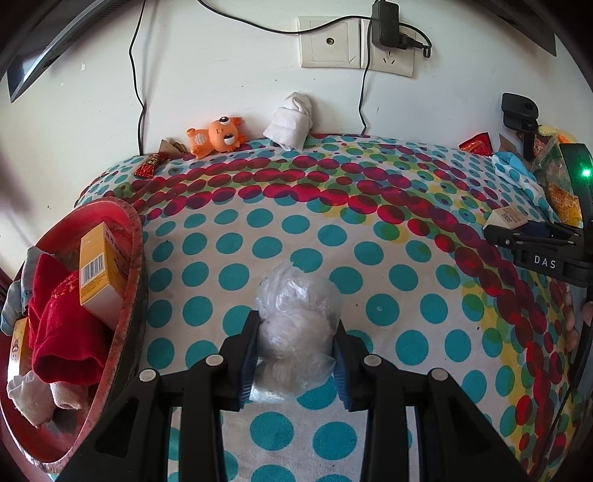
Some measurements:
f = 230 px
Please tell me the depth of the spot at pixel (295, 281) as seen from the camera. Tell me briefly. The distance from the camera to the spot at pixel (295, 281) is 10.4 centimetres.
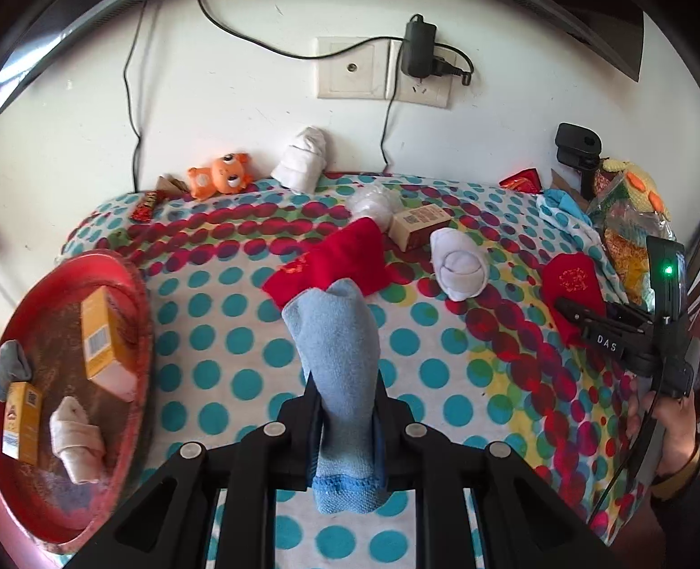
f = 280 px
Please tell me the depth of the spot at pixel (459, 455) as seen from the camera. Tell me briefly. The distance from the camera to the spot at pixel (459, 455) is 6.3 centimetres.
